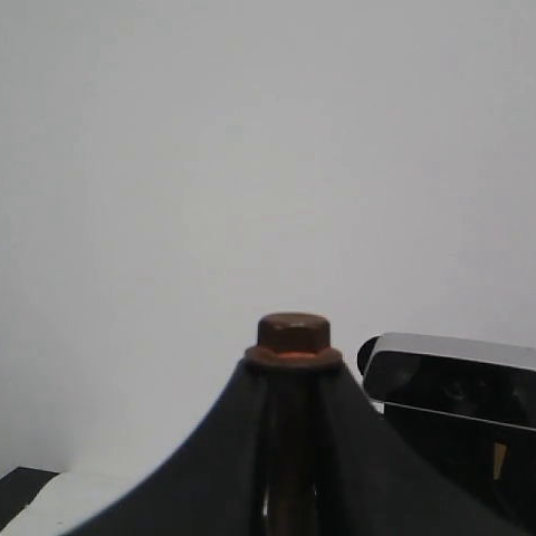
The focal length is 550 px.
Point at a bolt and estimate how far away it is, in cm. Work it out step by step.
Position in the image: (293, 336)
Edge pixels: (258, 332), (329, 332)
Size in the image = 329 - 258 = 71 px
True size ≈ 1.4 cm
Depth = focal length · true size / size in the image = 550 · 1.4 / 71 = 10.8 cm
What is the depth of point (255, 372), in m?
0.11
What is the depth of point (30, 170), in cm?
69.3
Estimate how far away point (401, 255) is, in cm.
66.3
